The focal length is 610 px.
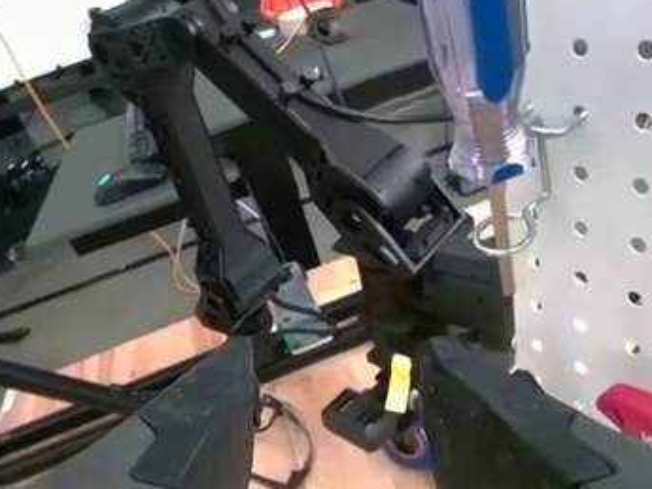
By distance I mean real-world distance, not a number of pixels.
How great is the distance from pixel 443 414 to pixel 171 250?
2870 mm

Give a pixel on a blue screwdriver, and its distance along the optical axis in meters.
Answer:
(473, 29), 0.176 meters

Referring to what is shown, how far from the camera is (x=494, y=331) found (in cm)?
40.7

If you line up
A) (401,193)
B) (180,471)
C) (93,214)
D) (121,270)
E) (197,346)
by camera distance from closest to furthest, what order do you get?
(180,471) → (401,193) → (197,346) → (93,214) → (121,270)

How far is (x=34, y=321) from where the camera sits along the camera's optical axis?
262.9cm

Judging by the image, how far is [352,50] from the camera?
1.09 metres

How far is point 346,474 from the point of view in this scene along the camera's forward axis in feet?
1.85

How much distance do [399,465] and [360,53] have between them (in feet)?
2.36

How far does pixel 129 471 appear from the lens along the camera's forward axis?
0.06 metres

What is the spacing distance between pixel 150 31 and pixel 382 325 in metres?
0.29

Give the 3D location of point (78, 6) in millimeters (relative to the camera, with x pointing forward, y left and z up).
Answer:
(2596, 1075, 1032)

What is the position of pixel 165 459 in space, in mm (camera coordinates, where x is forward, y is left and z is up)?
(62, 17, -22)

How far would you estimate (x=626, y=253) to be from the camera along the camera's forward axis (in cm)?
25.9

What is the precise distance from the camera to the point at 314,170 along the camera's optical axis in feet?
1.46

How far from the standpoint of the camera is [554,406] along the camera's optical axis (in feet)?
0.26

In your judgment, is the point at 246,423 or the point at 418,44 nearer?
the point at 246,423

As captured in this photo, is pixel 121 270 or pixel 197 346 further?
pixel 121 270

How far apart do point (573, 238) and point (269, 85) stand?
0.25 meters
